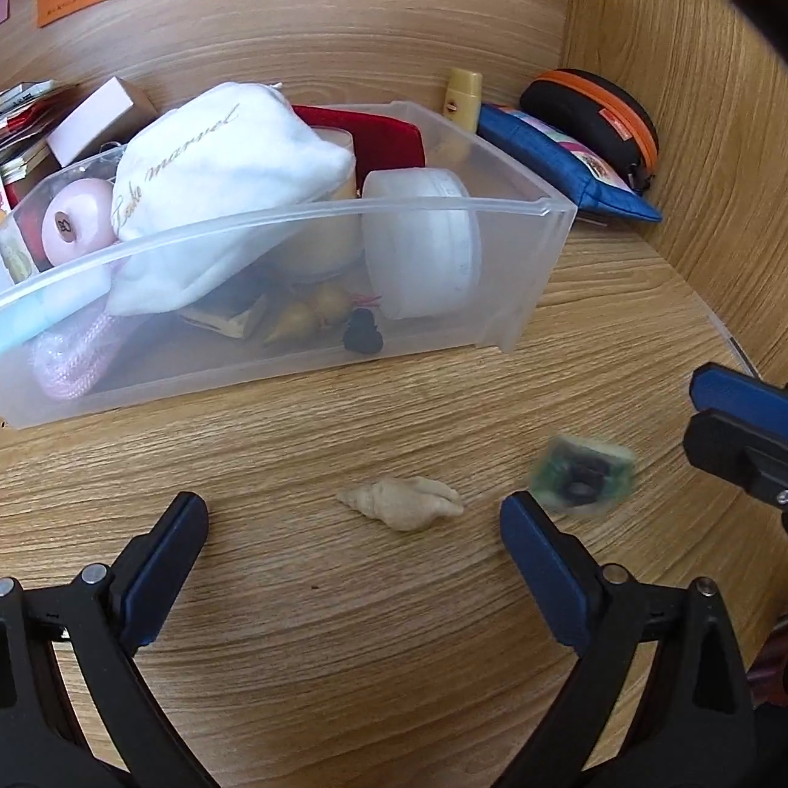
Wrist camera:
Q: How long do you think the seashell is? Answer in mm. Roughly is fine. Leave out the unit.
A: 37
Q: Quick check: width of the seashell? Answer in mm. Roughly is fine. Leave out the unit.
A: 17
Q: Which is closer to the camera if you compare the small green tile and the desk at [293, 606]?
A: desk
